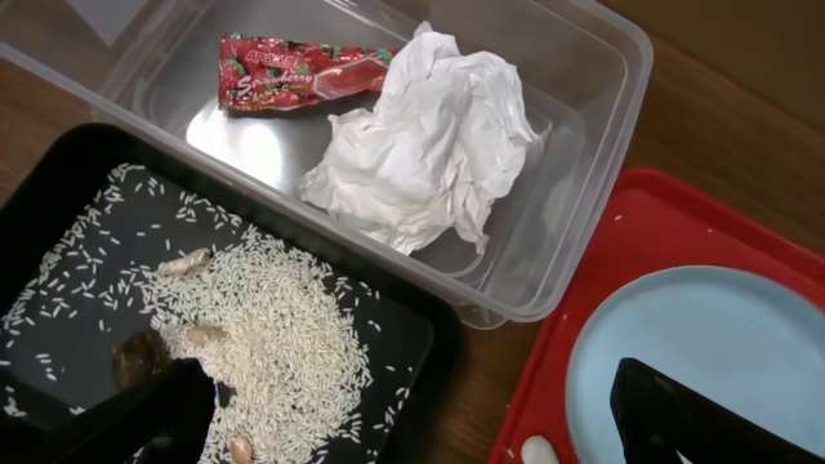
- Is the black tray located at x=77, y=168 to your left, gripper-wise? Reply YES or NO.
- YES
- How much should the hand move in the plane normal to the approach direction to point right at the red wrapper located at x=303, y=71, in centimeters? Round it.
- It's 8 centimeters left and 4 centimeters up.
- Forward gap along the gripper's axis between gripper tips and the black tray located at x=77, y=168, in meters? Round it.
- Approximately 0.18 meters.
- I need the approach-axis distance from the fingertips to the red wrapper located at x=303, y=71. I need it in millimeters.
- Around 254 millimeters to go.
